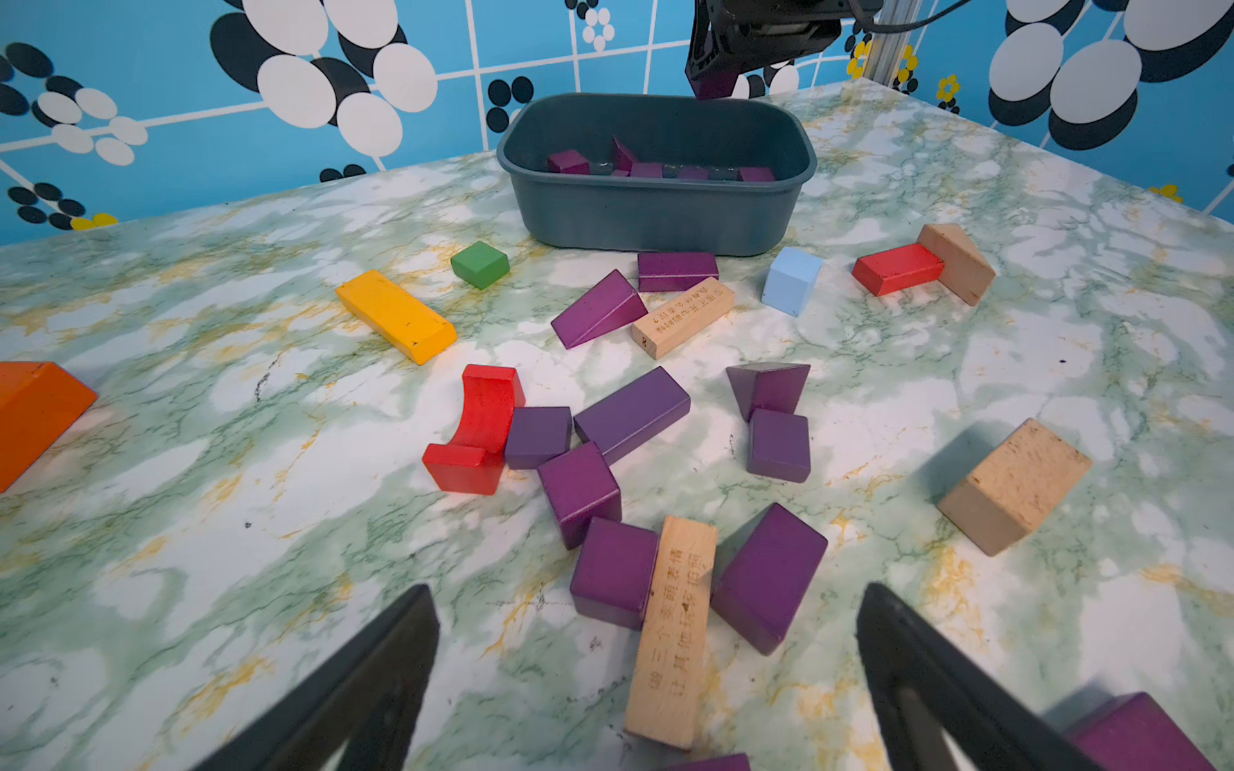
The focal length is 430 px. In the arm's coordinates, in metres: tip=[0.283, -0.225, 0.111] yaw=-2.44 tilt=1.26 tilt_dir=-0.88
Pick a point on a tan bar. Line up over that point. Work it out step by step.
Tan bar: at (673, 633)
Going straight down, the gripper lands at: (633, 692)
Error right in the image ≈ 0.016 m
Error up in the image ≈ 0.018 m
Image right, in the arm's axes = (cos(yaw), sin(yaw)) = (cos(-2.44), sin(-2.44)) = (-0.764, -0.645)
Image up, in the arm's axes = (-sin(yaw), cos(yaw)) = (0.645, -0.764)
Move = error right × image right + error up × image up = 0.016 × (-0.764, -0.645) + 0.018 × (0.645, -0.764) = (-0.001, -0.024) m
Goal = tip + move = (0.283, -0.225) + (-0.001, -0.024) = (0.282, -0.249) m
Length of the move = √((-0.001)² + (-0.024)²) = 0.024 m
Already lined up (within 0.02 m)? 0.024 ≥ 0.02, so no
